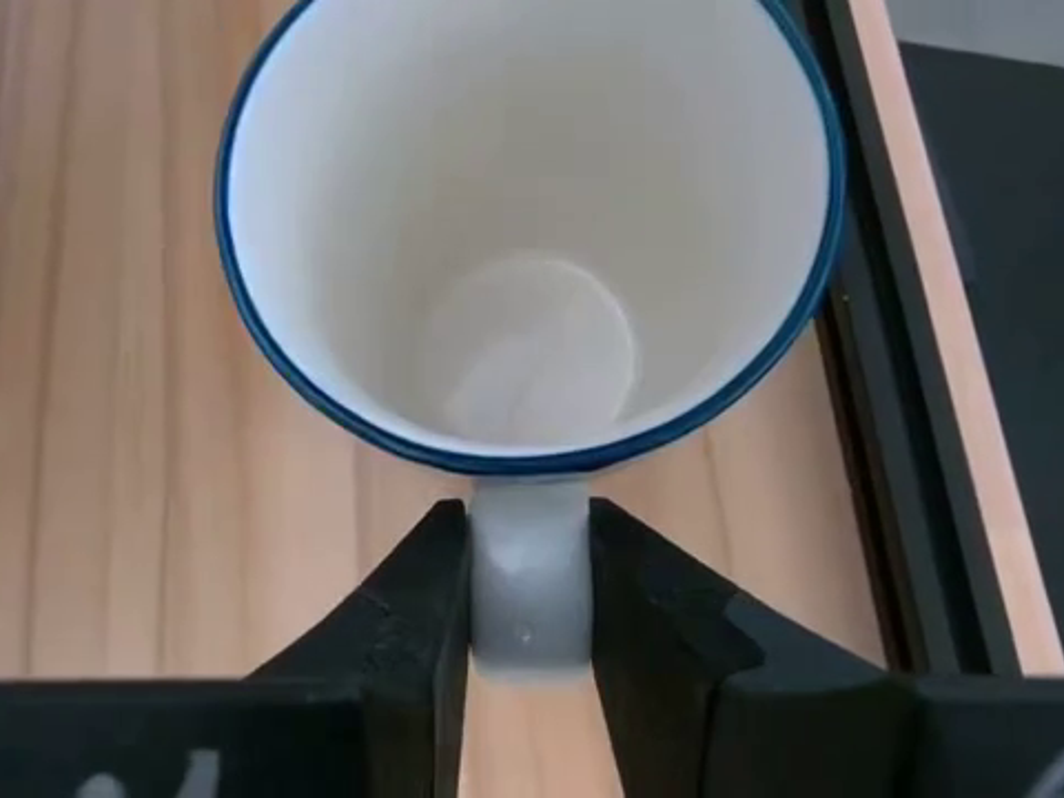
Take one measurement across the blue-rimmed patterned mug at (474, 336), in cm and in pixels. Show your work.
Real span ≈ 7.4 cm
Opposite edges: (256, 336), (794, 336)
Apparent span = 794 - 256 = 538 px
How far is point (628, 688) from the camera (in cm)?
8.2
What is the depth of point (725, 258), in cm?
11.8
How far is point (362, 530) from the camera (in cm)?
20.1
